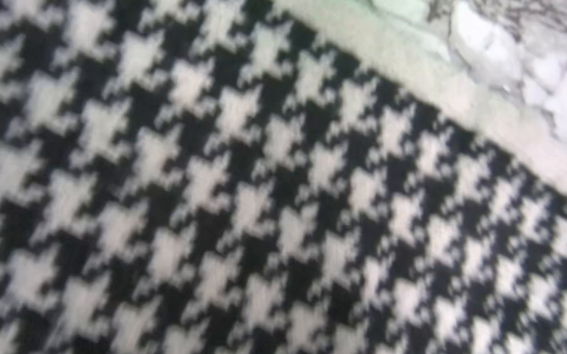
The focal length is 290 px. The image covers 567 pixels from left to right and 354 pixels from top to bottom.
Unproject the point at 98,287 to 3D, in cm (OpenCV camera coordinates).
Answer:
(-6.2, 3.5, 8.6)

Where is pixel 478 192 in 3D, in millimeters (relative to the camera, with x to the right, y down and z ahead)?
(79, 7, 132)

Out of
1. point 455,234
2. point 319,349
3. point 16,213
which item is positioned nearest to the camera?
point 16,213

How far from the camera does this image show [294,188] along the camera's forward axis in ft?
0.359

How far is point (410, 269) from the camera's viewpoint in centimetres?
12.0

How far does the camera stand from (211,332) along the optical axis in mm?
94

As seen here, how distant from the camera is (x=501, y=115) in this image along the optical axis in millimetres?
140

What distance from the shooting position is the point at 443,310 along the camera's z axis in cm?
12.2

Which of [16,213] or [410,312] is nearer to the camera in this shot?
[16,213]

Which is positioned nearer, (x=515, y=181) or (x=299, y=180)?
(x=299, y=180)

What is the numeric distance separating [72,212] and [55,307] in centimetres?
3.0

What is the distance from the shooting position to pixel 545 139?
146mm

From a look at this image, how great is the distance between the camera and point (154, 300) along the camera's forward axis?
0.090 m

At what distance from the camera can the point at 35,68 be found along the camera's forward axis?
8.8 cm

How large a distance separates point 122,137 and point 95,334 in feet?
0.207

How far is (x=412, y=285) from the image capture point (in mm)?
119

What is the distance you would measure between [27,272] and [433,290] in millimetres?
149

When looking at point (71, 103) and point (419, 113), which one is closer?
point (71, 103)

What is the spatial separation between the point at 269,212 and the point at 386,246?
49 millimetres

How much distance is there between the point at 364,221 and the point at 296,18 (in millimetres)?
77

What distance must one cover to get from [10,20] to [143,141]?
0.055m

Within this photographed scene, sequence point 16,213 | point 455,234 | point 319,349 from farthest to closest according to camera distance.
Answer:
point 455,234 > point 319,349 > point 16,213

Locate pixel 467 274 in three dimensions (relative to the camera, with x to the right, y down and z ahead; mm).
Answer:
(74, 39, 127)
